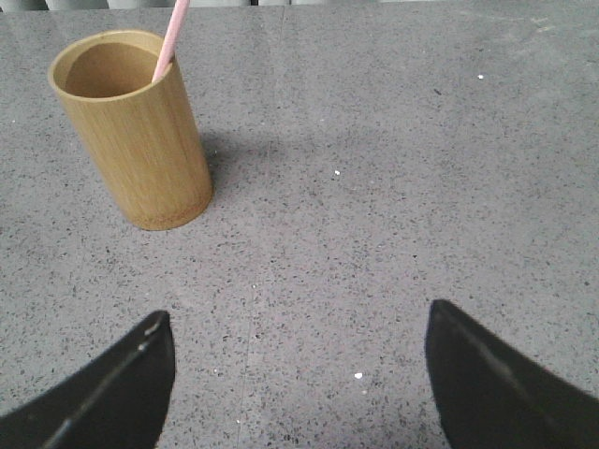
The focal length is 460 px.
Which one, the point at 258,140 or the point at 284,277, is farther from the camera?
the point at 258,140

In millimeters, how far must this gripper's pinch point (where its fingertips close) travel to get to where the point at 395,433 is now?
190

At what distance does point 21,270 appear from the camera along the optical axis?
353 millimetres

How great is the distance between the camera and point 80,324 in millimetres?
324

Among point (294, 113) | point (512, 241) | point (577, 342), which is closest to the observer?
point (577, 342)

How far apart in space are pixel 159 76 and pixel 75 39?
351 mm

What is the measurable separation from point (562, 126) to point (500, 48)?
0.14m

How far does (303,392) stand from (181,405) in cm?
7.6

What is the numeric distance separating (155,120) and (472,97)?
0.32 m

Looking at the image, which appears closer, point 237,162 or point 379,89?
point 237,162

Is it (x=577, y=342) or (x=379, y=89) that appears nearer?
(x=577, y=342)

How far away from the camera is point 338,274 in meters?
0.34

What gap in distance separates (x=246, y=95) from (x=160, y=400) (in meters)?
0.41

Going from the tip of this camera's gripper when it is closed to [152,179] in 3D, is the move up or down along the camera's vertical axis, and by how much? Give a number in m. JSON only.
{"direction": "up", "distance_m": 0.056}

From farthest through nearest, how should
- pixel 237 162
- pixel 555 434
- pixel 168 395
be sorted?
pixel 237 162 → pixel 168 395 → pixel 555 434

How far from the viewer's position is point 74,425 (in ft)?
0.22

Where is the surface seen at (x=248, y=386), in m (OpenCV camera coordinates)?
(-0.030, 0.109, 0.291)

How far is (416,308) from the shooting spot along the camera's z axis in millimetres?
321

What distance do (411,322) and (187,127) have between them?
0.20 metres

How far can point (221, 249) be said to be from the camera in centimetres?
35.8

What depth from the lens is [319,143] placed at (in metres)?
0.43

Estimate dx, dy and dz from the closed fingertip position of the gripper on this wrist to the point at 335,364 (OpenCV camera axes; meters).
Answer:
(0.022, 0.065, 0.182)

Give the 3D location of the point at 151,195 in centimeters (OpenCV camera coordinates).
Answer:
(-10.6, -1.3, 33.7)

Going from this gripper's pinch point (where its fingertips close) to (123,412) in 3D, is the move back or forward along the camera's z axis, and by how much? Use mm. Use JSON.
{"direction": "back", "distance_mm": 34}

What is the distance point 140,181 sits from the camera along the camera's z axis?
1.064 ft

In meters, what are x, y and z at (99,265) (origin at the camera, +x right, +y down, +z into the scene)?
(-0.150, 0.039, 0.353)

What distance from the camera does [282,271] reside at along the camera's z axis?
1.127 feet
